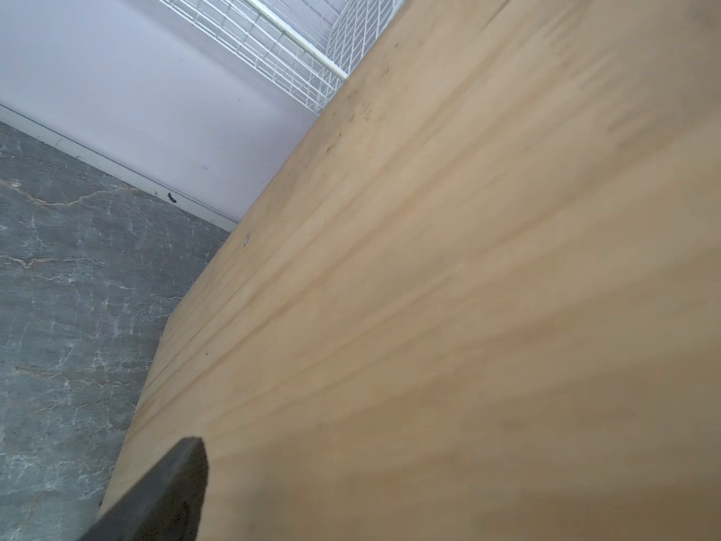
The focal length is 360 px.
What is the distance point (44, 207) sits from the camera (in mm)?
337

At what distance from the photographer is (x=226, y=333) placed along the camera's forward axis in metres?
0.185

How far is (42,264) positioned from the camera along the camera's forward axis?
31.7cm

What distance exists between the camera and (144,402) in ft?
0.961

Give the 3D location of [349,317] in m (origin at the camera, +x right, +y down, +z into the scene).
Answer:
(-0.003, 0.011, 0.091)

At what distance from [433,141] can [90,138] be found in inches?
18.52

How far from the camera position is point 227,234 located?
0.464 m

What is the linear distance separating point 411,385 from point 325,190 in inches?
3.70

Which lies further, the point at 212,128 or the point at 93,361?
the point at 212,128

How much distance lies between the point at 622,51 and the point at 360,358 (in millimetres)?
68

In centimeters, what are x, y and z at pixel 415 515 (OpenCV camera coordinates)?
(0.8, 3.4, 5.6)

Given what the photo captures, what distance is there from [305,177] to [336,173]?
0.043 meters

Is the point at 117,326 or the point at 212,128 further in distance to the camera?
the point at 212,128

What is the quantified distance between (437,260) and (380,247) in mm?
22

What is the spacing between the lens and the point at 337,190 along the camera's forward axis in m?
0.128

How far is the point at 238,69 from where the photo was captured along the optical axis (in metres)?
0.349

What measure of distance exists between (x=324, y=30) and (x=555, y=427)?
36.0cm

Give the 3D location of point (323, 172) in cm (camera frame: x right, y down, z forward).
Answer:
(-1.6, -4.0, 15.4)

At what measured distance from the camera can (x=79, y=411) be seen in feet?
0.965

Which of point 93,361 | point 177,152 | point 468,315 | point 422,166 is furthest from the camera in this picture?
point 177,152

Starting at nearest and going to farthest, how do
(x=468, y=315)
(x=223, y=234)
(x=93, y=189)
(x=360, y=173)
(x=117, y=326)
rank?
(x=468, y=315)
(x=360, y=173)
(x=117, y=326)
(x=93, y=189)
(x=223, y=234)

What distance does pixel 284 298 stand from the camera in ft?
0.436

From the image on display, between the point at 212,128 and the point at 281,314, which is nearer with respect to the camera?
the point at 281,314
